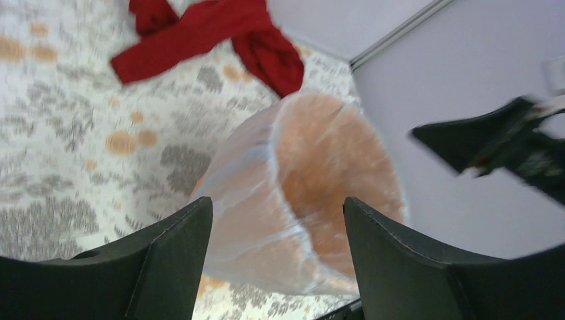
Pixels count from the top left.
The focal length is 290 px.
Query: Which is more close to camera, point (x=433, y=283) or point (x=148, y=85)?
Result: Point (x=433, y=283) is closer.
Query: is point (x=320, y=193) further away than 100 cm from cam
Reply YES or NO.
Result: NO.
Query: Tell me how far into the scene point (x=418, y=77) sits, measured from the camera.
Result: Roughly 88.5 cm.
